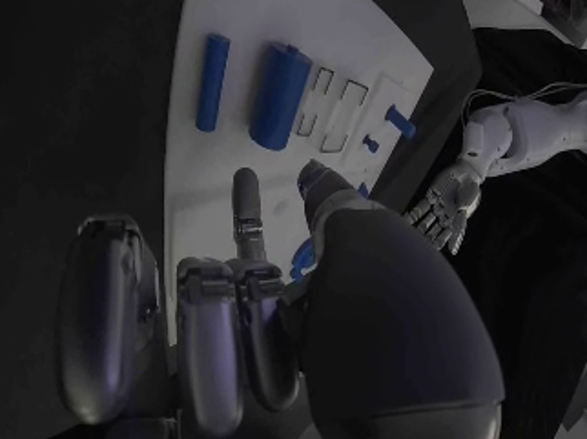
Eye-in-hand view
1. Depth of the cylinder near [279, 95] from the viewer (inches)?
It's roughly 6.3 inches from the lens.
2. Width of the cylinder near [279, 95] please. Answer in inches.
About 1.2 inches.
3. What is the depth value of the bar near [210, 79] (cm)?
Close to 13.5 centimeters.
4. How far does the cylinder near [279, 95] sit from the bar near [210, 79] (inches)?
roughly 1.9 inches
